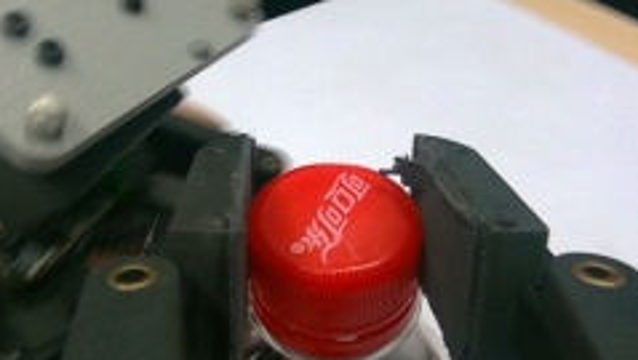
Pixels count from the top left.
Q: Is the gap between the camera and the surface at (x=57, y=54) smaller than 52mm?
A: Nope.
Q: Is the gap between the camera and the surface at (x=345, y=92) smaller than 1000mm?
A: Yep.
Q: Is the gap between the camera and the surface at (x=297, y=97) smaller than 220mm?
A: Nope.
